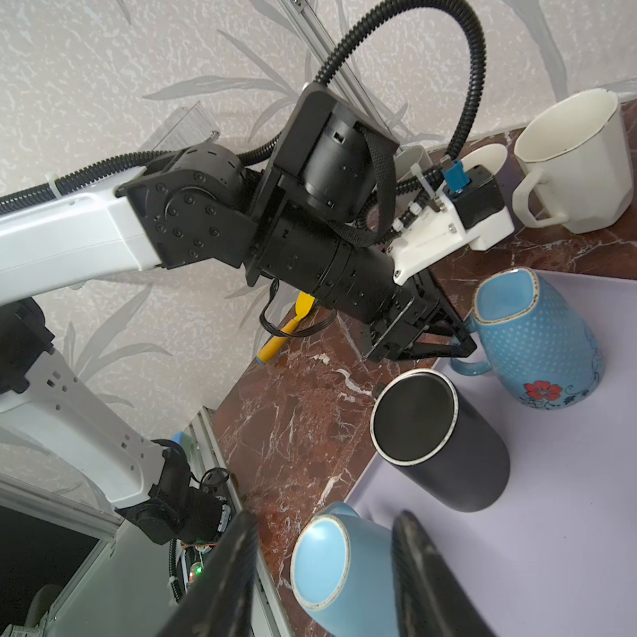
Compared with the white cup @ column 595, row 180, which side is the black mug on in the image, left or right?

left

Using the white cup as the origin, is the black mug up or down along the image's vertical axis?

down

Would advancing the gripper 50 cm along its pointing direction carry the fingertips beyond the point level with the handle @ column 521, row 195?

Yes.

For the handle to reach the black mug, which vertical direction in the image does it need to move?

down

